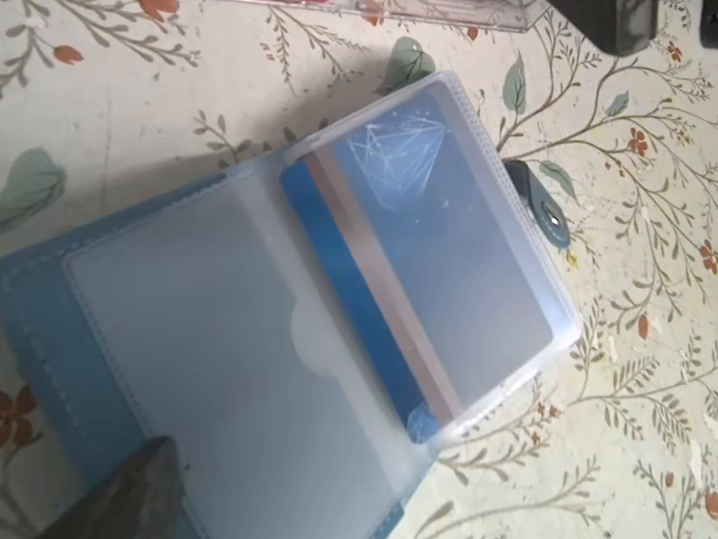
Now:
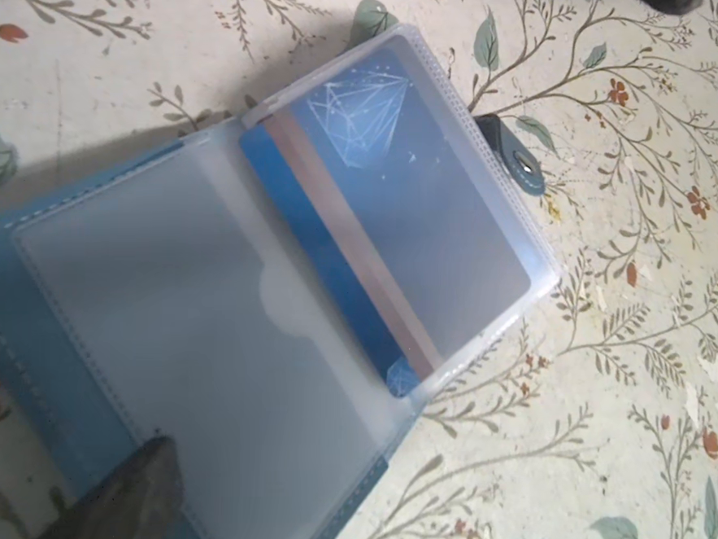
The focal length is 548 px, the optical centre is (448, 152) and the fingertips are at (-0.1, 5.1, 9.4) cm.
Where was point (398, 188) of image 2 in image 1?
[430, 232]
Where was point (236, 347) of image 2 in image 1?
[265, 383]
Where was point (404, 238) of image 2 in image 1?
[432, 281]
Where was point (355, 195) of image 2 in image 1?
[388, 235]
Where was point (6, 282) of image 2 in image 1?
[51, 305]
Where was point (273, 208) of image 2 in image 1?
[308, 245]
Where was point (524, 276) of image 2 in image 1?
[546, 328]
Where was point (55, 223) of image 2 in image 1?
[103, 250]
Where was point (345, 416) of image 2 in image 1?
[364, 459]
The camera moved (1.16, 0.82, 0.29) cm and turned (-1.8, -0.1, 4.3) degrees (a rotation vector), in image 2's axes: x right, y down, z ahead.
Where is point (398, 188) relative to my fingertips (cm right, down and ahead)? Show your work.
Same point in image 1: (430, 232)
Lens distortion: small
Without the rotation = (430, 232) rotated by (1.8, 0.1, -4.3) degrees = (436, 216)
Shift in x = 436 − 398 = 38 px
Pixels from centre = 436 − 448 = -12 px
Depth = (focal length × move right − pixels from centre × move ahead) ÷ shift = (548 × 1.16 − (-12) × 0.29) ÷ 38 = (635.68 − (-3.48)) ÷ 38 = 639.16 ÷ 38 = 16.8 cm
Right of the camera = (x − centre x) × depth ÷ focal length = (398 − 448) × 16.8 ÷ 548 = -1.5 cm
Down from the camera = (y − centre y) × depth ÷ focal length = (188 − 152) × 16.8 ÷ 548 = 1.1 cm
From the fingertips = (right, down, depth) − fingertips = (-1.5, 1.1, 16.8) − (-0.1, 5.1, 9.4) = (-1.4, -4.0, 7.4) cm
Would the fingertips close on that exact spot? no
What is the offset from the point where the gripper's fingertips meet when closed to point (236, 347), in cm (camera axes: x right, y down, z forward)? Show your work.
Same point in image 1: (265, 383)
Lens distortion: small
Without the rotation = (265, 383) rotated by (1.8, 0.1, -4.3) degrees = (285, 376)
Shift in x = 285 − 236 = 49 px
Pixels from centre = 285 − 448 = -163 px
Depth = (focal length × move right − pixels from centre × move ahead) ÷ shift = (548 × 1.16 − (-163) × 0.29) ÷ 49 = (635.68 − (-47.27)) ÷ 49 = 682.95 ÷ 49 = 13.9 cm
Right of the camera ≈ -5.4 cm
Down from the camera ≈ 4.6 cm
From the fingertips = (right, down, depth) − fingertips = (-5.4, 4.6, 13.9) − (-0.1, 5.1, 9.4) = (-5.3, -0.5, 4.5) cm
Would the fingertips close on that exact spot? no
